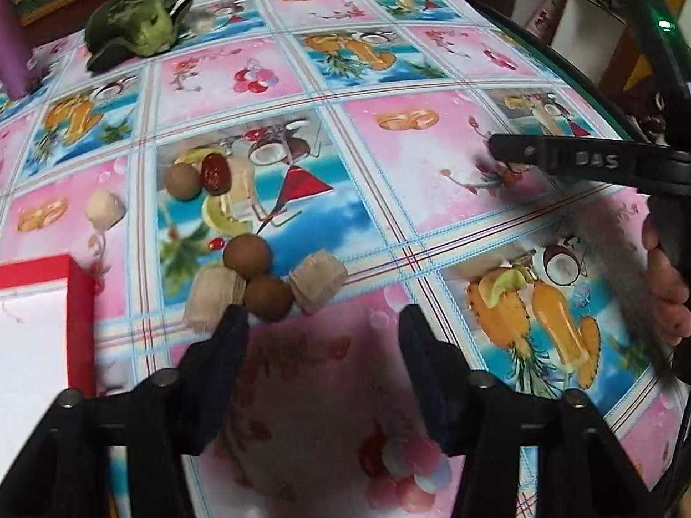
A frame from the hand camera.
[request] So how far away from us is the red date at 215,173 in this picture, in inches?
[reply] Approx. 7.4 in
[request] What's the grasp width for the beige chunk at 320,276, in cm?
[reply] Approx. 2.5 cm
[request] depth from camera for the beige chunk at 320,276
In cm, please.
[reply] Approx. 14.7 cm
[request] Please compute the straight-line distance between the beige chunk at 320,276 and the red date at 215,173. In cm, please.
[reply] Approx. 9.1 cm
